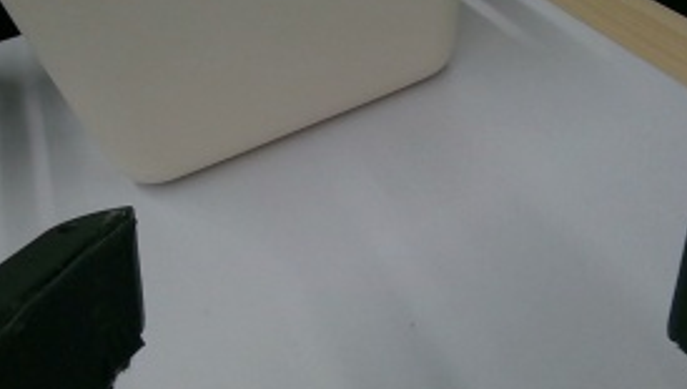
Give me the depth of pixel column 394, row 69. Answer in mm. Around 350 mm.
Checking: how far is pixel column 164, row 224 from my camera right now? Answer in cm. 32.2 cm.
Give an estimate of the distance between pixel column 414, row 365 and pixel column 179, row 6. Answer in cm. ~20.0 cm
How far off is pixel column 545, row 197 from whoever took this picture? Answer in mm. 306 mm from the camera.
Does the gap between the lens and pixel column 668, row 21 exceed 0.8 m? no
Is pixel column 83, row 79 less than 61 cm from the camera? yes
